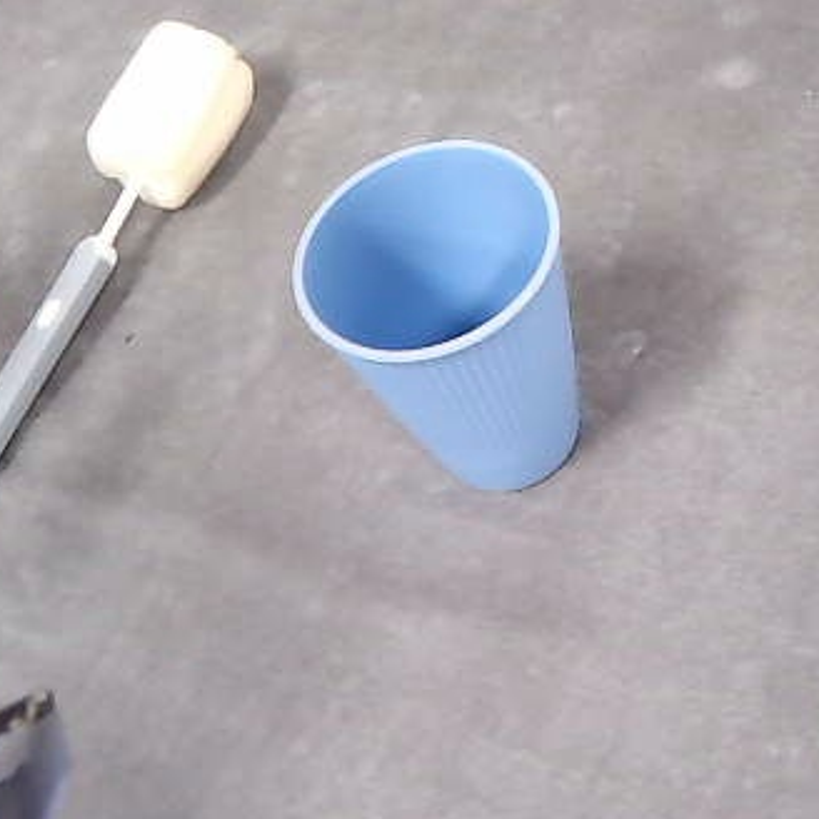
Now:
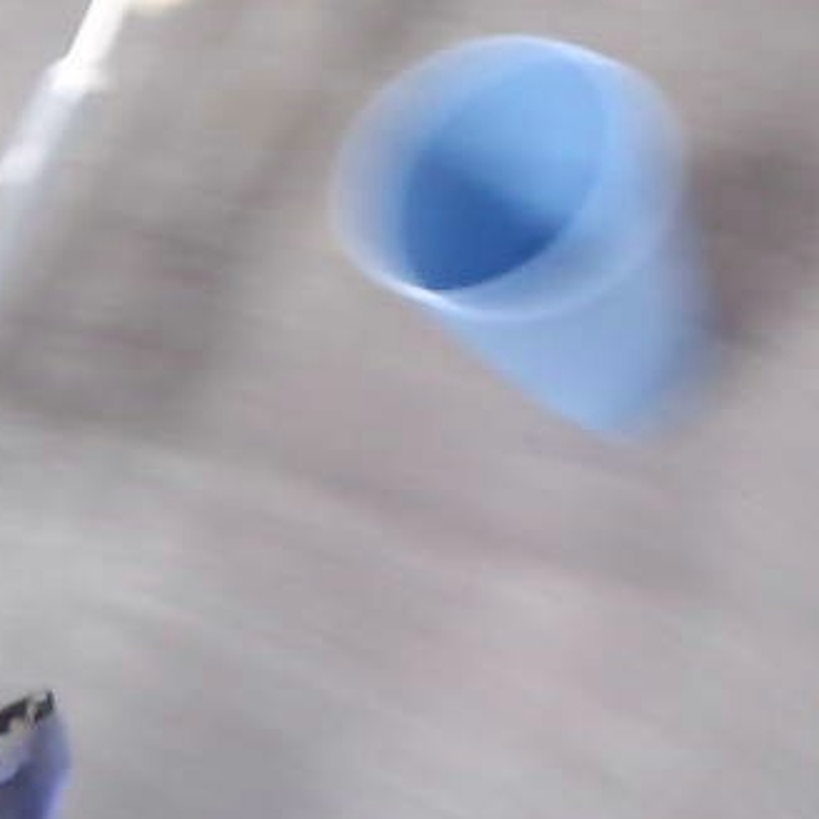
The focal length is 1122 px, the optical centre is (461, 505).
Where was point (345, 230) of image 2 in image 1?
[272, 307]
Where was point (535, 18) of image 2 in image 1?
[456, 136]
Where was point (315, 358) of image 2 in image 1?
[237, 420]
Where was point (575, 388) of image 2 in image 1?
[487, 445]
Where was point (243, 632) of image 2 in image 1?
[151, 674]
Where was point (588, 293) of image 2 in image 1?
[506, 350]
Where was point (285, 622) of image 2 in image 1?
[194, 665]
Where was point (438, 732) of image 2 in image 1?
[340, 769]
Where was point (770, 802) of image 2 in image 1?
out of view
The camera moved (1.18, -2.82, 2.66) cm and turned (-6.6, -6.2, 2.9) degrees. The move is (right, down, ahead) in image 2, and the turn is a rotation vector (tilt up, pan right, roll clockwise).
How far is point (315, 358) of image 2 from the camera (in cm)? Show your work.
Match in image 1: (237, 420)
Lens distortion: small
With the camera's turn undone = (237, 420) rotated by (6.6, 6.2, -2.9) degrees = (352, 299)
Disparity in y = 299 - 358 = -59 px
Pixels from centre = 299 - 505 = -206 px
Depth = (focal length * move down - pixels from centre * move ahead) / disparity = (1122 * (-2.82) - (-206) * 2.66) / (-59) = (-3164.04 - (-547.96)) / (-59) = -2616.08 / (-59) = 44.3 cm
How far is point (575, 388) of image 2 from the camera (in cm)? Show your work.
Match in image 1: (487, 445)
Lens distortion: small
With the camera's turn undone = (487, 445) rotated by (6.6, 6.2, -2.9) degrees = (604, 308)
Disparity in y = 308 - 388 = -80 px
Pixels from centre = 308 - 505 = -197 px
Depth = (focal length * move down - pixels from centre * move ahead) / disparity = (1122 * (-2.82) - (-197) * 2.66) / (-80) = (-3164.04 - (-524.02)) / (-80) = -2640.02 / (-80) = 33.0 cm
